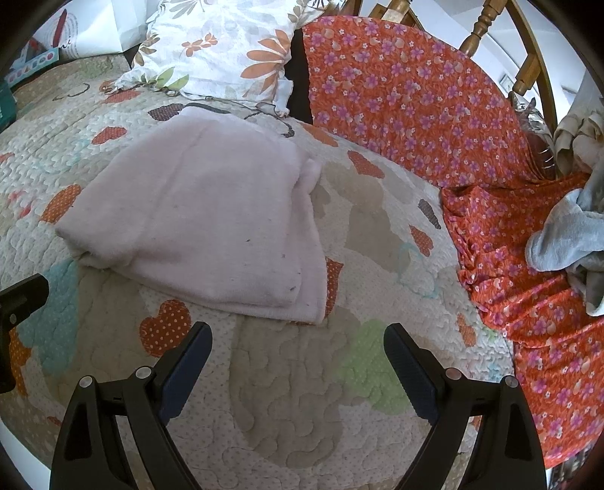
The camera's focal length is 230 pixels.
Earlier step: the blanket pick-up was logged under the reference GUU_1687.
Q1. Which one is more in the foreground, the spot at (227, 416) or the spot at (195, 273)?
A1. The spot at (227, 416)

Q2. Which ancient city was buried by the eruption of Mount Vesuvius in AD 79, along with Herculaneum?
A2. The Roman city of Pompeii was buried along with Herculaneum.

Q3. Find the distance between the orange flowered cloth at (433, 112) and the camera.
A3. Approximately 40.3 cm

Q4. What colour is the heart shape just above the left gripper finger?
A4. The heart is reddish-orange with small pale dots.

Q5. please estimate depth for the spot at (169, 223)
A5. Approximately 14.4 cm

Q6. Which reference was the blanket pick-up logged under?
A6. GUU_1687

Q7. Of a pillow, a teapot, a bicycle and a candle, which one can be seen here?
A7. Pillow

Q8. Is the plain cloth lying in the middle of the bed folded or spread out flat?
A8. Folded up

